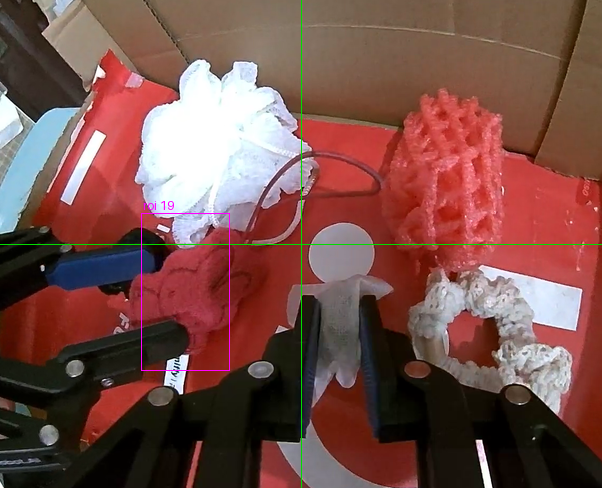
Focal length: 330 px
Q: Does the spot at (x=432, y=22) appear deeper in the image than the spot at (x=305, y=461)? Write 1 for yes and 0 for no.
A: 0
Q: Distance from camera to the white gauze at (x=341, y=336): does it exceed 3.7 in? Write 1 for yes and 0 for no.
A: 1
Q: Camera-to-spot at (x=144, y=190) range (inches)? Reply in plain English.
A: The spot at (x=144, y=190) sits about 6.3 in away.
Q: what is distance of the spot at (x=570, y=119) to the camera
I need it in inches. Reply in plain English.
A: About 3.9 in.
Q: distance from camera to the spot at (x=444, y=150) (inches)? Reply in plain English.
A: About 3.9 in from the camera.
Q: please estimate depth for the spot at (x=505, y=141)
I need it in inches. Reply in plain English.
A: The camera is 5.3 in from the spot at (x=505, y=141).
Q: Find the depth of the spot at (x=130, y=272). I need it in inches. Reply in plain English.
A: About 6.1 in.
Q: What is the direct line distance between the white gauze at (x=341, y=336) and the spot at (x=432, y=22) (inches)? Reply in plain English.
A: 5.1 in
